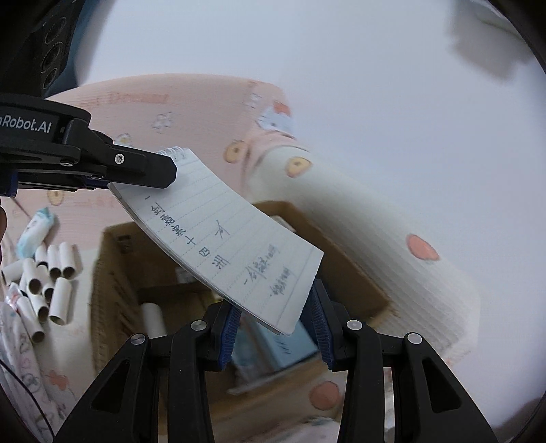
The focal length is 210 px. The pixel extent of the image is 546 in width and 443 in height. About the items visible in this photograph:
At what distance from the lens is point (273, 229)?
0.471 feet

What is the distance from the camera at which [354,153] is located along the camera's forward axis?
14.73 inches

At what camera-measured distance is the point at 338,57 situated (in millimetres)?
348

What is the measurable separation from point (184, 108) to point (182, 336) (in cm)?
57.6

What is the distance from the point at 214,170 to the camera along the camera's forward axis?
57.4 centimetres

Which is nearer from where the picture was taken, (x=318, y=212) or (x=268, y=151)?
(x=318, y=212)

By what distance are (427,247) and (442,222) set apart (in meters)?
0.05

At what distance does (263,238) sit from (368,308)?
0.16 m

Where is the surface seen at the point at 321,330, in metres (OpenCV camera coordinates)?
(0.022, 0.046, 0.086)

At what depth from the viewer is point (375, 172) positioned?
1.104 ft

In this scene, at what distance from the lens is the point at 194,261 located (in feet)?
0.33

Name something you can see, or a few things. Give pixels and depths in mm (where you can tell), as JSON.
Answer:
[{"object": "cardboard box", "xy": [345, 273], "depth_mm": 247}, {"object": "spiral notepad", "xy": [218, 245]}]

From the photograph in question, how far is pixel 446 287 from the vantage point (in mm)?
177

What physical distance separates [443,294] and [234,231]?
0.758 feet

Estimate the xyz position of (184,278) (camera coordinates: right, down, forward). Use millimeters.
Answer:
(-149, 83, 328)

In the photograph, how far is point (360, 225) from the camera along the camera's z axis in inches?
10.29

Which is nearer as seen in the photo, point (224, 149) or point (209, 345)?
point (209, 345)

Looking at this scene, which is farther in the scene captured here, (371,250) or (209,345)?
(371,250)
